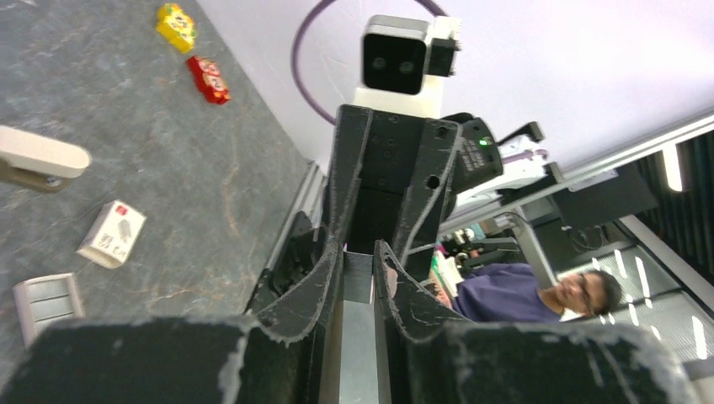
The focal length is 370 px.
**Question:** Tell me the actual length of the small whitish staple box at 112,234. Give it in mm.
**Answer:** Looks like 57 millimeters.

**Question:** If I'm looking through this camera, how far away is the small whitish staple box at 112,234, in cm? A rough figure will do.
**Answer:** Its depth is about 31 centimeters.

